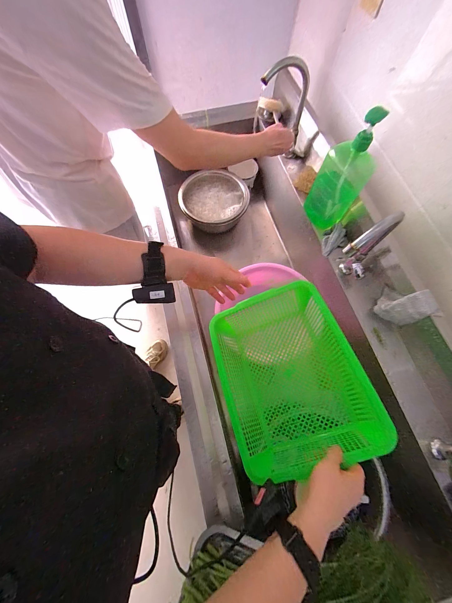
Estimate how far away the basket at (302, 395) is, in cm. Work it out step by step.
Opposite edges: (279, 286), (343, 468)
Actual size: about 44.7 cm
Size in pixels = sqrt((343 - 279)^2 + (468 - 286)^2) = 193 px
Focal length: about 230 px
Depth = focal length * actual size / size in pixels = 230 * 44.7 / 193 = 53.3 cm
